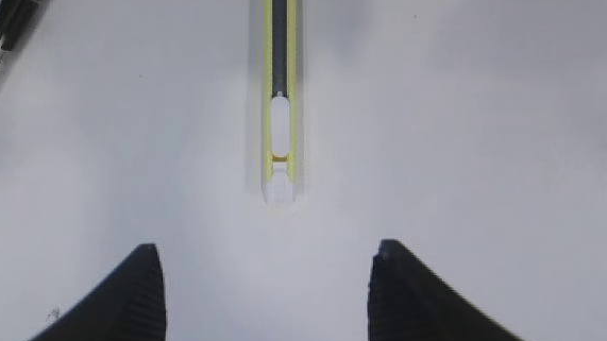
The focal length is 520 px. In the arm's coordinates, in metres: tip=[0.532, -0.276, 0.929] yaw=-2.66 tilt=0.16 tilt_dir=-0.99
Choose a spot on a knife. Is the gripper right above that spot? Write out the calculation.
Knife: at (276, 62)
Spot straight below the gripper: (262, 132)
Offset right in the picture ≈ 0.006 m
Offset up in the picture ≈ 0.032 m
Picture right, in the arm's axes = (cos(yaw), sin(yaw)) = (cos(-2.66), sin(-2.66)) = (-0.886, -0.463)
Picture up, in the arm's axes = (-sin(yaw), cos(yaw)) = (0.463, -0.886)
Move = offset right · picture right + offset up · picture up = 0.006 · (-0.886, -0.463) + 0.032 · (0.463, -0.886) = (0.010, -0.031) m
Target = tip + move = (0.532, -0.276) + (0.010, -0.031) = (0.542, -0.307) m
Distance to move = √(0.010² + (-0.031)²) = 0.033 m
Lined up (within 0.02 m)? 0.033 ≥ 0.02, so no
